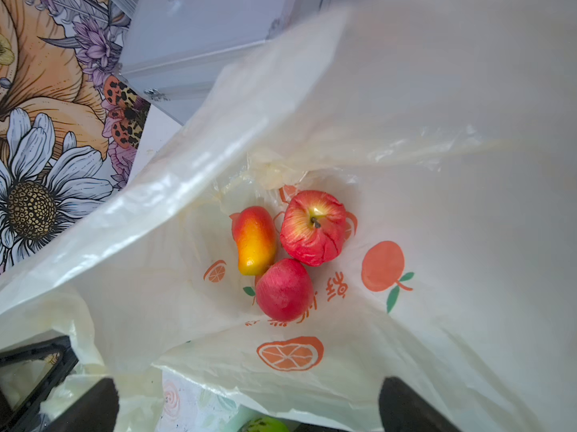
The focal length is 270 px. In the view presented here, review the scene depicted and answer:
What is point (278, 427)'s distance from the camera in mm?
217

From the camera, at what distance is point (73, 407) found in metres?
0.063

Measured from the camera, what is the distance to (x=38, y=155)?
1.481 feet

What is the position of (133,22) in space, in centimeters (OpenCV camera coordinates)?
(-19.2, -22.2, 32.5)

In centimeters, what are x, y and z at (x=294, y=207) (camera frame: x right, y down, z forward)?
(0.4, -0.7, 27.1)

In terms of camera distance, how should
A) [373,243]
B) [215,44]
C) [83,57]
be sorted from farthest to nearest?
[83,57] > [373,243] > [215,44]

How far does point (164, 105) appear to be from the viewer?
1.185ft

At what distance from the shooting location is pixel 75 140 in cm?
50.2

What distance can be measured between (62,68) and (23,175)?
0.669 ft

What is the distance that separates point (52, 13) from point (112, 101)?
15.3 centimetres

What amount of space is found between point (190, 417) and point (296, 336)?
22.5cm

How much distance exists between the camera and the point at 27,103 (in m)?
0.431

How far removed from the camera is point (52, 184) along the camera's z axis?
47.4cm

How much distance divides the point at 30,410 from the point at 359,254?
0.300m

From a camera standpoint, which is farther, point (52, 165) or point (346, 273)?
point (52, 165)

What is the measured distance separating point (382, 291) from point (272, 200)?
158 mm

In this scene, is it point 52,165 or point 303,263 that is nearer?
point 303,263

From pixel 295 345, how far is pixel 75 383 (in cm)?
17.3

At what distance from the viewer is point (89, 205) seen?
0.536 meters

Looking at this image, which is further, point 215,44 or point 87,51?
point 87,51

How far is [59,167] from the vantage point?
0.482 meters

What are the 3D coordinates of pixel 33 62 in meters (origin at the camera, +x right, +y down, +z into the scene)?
(-0.450, -0.256, 0.435)

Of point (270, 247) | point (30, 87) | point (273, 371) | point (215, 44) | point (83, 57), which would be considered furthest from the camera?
point (83, 57)
